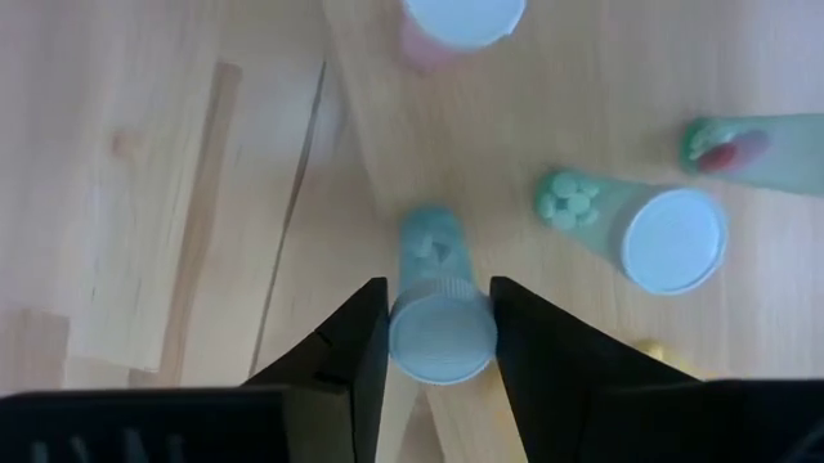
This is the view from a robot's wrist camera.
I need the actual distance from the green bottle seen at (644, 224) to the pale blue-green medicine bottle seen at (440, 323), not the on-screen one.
52 millimetres
